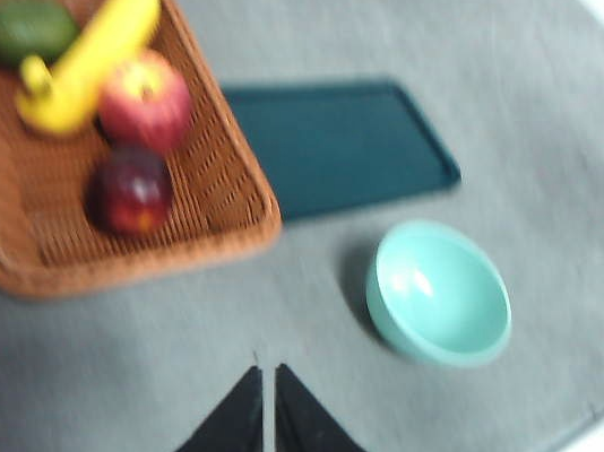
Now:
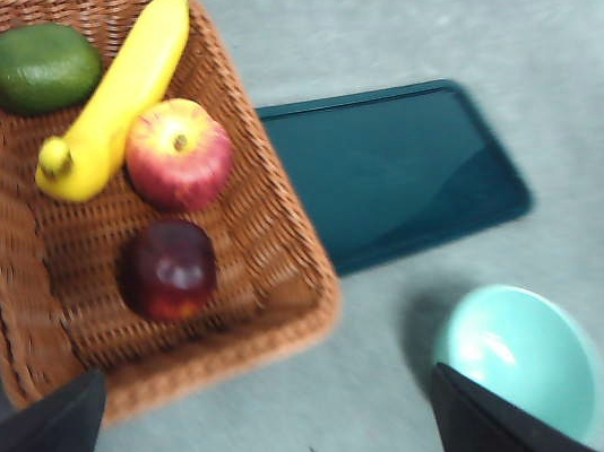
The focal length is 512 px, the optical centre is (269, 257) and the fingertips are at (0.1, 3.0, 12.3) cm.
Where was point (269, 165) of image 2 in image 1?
[223, 115]
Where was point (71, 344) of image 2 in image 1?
[38, 249]
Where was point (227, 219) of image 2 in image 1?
[186, 163]
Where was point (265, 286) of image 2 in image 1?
[215, 211]
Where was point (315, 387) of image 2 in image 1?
[259, 306]
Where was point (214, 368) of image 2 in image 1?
[165, 259]
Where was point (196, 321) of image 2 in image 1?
[152, 237]
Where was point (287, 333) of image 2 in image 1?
[232, 238]
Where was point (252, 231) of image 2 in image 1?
[206, 169]
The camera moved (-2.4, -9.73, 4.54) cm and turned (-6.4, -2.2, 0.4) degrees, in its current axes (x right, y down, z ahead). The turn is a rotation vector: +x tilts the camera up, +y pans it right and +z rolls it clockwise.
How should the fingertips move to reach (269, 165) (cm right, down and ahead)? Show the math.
Match in image 1: (223, 115)
Lens distortion: small
Without the rotation = (223, 115) rotated by (6.4, 2.2, -0.4) degrees = (240, 52)
Disparity in y = 52 - 165 = -113 px
Pixels from centre = 52 - 257 = -205 px
Depth = (focal length × move down - pixels from centre × move ahead) / disparity = (512 × (-9.73) - (-205) × 4.54) / (-113) = (-4981.76 - (-930.7)) / (-113) = -4051.06 / (-113) = 35.9 cm
Right of the camera = (x - centre x) × depth / focal length = (269 - 269) × 35.9 / 512 = 0.0 cm
Down from the camera = (y - centre y) × depth / focal length = (165 - 257) × 35.9 / 512 = -6.5 cm
Offset = (right, down, depth) - fingertips = (0.0, -6.5, 35.9) - (0.1, 3.0, 12.3) = (-0.1, -9.5, 23.6) cm
Between the fingers? no
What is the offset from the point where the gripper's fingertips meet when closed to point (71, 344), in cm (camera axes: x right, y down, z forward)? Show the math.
Match in image 1: (38, 249)
Lens distortion: small
Without the rotation = (38, 249) rotated by (6.4, 2.2, -0.4) degrees = (59, 194)
Disparity in y = 194 - 344 = -150 px
Pixels from centre = 194 - 257 = -63 px
Depth = (focal length × move down - pixels from centre × move ahead) / disparity = (512 × (-9.73) - (-63) × 4.54) / (-150) = (-4981.76 - (-286.02)) / (-150) = -4695.74 / (-150) = 31.3 cm
Right of the camera = (x - centre x) × depth / focal length = (71 - 269) × 31.3 / 512 = -12.1 cm
Down from the camera = (y - centre y) × depth / focal length = (344 - 257) × 31.3 / 512 = 5.3 cm
Offset = (right, down, depth) - fingertips = (-12.1, 5.3, 31.3) - (0.1, 3.0, 12.3) = (-12.2, 2.3, 19.0) cm
Between the fingers? no
